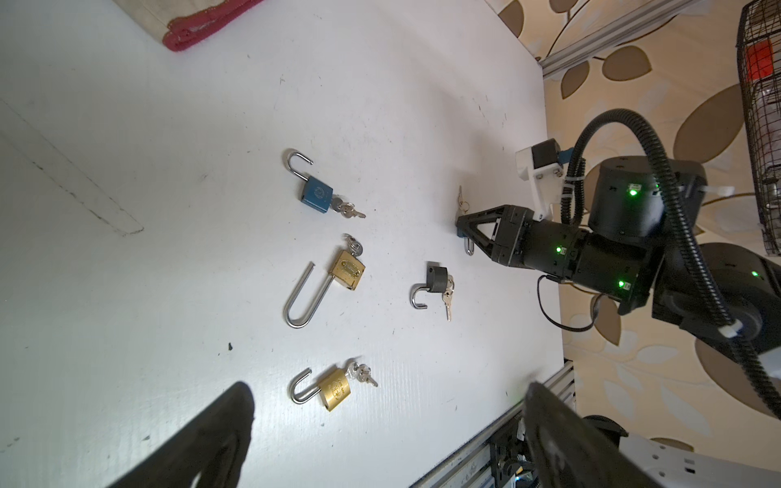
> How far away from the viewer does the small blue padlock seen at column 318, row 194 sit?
24.8 cm.
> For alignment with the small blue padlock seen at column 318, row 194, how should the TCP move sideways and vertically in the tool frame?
6.2 cm to the left and 1.5 cm up.
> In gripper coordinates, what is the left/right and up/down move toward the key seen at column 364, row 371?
2.3 cm to the left and 14.2 cm down.
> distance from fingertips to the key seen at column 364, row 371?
19.3 cm.
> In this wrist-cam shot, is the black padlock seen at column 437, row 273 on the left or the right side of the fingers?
Right.
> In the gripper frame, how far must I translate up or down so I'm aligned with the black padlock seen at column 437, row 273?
10.0 cm down.
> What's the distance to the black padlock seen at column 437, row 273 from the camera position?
34.8 cm.
